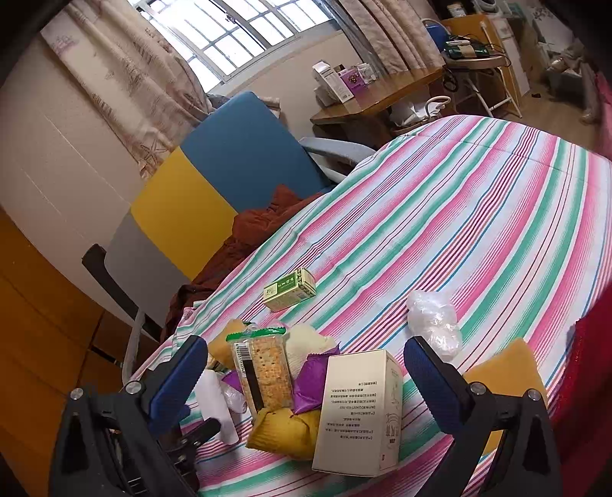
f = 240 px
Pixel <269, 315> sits 13.6 in from the camera.
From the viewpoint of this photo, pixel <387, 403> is 5.3 in away.
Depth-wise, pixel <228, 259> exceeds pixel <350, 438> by 25.7 in.
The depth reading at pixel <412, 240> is 10.5 in.
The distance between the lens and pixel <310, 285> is 12.3 in.
